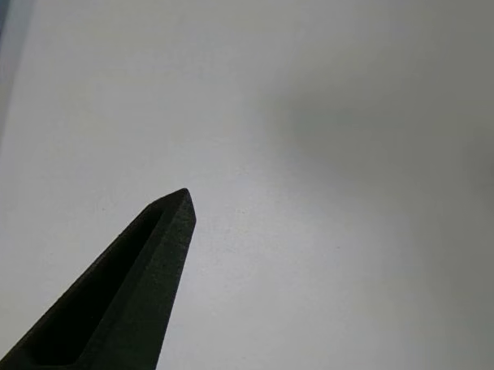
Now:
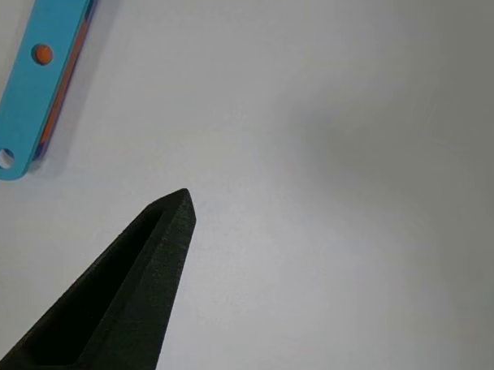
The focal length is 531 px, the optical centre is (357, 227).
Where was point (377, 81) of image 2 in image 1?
[318, 93]
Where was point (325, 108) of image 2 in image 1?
[264, 127]
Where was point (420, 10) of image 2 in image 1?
[358, 11]
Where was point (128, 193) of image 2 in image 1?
[61, 238]
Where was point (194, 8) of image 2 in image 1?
[108, 31]
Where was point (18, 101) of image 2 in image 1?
out of view
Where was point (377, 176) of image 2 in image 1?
[328, 196]
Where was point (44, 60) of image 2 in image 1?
out of view
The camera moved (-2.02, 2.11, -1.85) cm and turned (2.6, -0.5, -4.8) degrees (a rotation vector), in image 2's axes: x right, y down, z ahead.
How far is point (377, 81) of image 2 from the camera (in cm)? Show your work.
In image 1: (318, 93)
Lens distortion: small
With the camera's turn undone = (318, 93) rotated by (-2.6, 0.5, 4.8) degrees = (333, 116)
Shift in x = 333 - 377 = -44 px
Pixels from centre = 333 - 357 = -24 px
Depth = (focal length * move right - pixels from centre * move ahead) / shift = (531 * (-2.02) - (-24) * (-1.85)) / (-44) = (-1072.62 - 44.4) / (-44) = -1117.02 / (-44) = 25.4 cm
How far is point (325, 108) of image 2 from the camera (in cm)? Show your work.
In image 1: (264, 127)
Lens distortion: small
With the camera's turn undone = (264, 127) rotated by (-2.6, 0.5, 4.8) degrees = (277, 145)
Shift in x = 277 - 325 = -48 px
Pixels from centre = 277 - 357 = -80 px
Depth = (focal length * move right - pixels from centre * move ahead) / shift = (531 * (-2.02) - (-80) * (-1.85)) / (-48) = (-1072.62 - 148) / (-48) = -1220.62 / (-48) = 25.4 cm
